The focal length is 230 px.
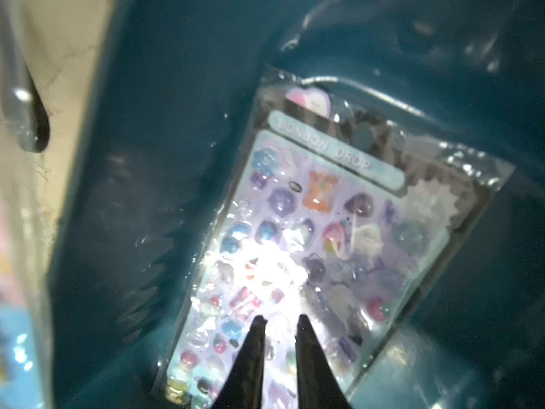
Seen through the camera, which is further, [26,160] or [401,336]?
[26,160]

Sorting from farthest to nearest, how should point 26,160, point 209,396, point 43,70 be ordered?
1. point 26,160
2. point 43,70
3. point 209,396

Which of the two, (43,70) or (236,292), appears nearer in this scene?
(236,292)

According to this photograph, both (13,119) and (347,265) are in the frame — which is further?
(13,119)

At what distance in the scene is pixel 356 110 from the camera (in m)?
0.09

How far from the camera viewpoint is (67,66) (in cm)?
17.3

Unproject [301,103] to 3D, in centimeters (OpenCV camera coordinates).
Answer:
(1.2, -3.9, 9.3)

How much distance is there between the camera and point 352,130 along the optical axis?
0.09 meters

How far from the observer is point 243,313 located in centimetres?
13.5

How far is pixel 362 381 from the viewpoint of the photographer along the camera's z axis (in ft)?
0.38

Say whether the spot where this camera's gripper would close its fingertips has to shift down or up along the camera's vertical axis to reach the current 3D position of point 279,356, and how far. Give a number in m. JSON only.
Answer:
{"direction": "down", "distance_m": 0.030}

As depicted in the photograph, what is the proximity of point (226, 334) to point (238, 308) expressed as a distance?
19mm

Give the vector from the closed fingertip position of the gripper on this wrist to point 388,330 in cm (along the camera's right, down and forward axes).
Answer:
(5.2, 0.7, 1.4)

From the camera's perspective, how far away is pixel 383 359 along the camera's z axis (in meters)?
0.11

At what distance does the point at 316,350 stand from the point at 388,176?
6.8 cm

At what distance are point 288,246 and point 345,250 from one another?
28mm

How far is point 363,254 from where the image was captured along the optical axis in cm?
10.8

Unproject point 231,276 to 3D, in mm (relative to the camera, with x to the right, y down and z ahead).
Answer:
(-24, 39, 135)

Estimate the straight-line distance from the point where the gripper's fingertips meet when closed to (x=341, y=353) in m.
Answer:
0.04

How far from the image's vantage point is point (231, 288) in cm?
13.6

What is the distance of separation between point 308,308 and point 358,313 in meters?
0.03

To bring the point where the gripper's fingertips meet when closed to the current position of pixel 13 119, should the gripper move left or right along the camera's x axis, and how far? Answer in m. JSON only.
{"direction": "left", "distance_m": 0.207}

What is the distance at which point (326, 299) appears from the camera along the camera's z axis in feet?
0.39

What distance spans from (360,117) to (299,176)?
3.4 cm

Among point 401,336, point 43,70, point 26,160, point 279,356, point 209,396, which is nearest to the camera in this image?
point 209,396

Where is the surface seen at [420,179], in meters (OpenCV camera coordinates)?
(0.059, -0.009, 0.090)
